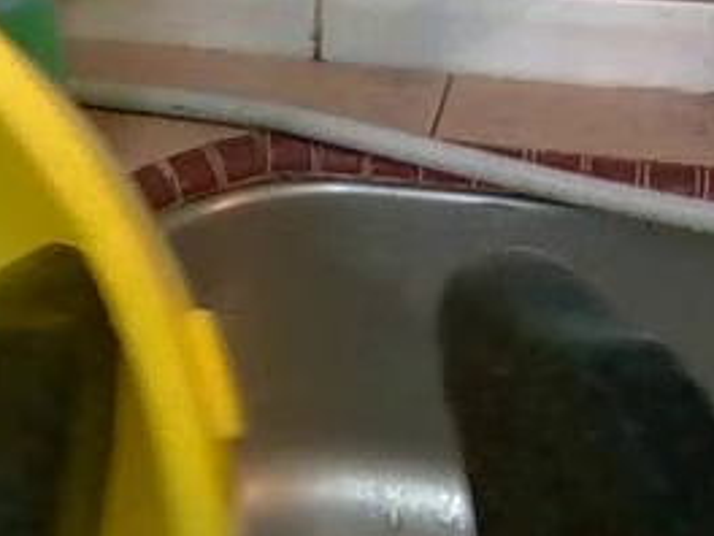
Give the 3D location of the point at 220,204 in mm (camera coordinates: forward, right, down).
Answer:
(383, -50, -23)

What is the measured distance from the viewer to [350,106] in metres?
0.43

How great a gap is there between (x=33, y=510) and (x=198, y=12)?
42.3 cm

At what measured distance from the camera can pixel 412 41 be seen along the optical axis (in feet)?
1.49

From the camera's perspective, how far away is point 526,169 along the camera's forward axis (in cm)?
38.8

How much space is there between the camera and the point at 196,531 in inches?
2.92

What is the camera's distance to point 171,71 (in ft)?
1.47

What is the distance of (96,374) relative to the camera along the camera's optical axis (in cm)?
7.5

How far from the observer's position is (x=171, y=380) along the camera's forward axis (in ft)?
0.25

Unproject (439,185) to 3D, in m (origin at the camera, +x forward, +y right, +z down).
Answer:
(0.393, 0.027, -0.029)

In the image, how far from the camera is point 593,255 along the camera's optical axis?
1.278 ft

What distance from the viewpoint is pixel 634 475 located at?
68 millimetres

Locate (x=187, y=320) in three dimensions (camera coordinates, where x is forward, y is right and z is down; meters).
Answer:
(0.079, -0.013, 0.004)

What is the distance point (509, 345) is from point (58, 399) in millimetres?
35
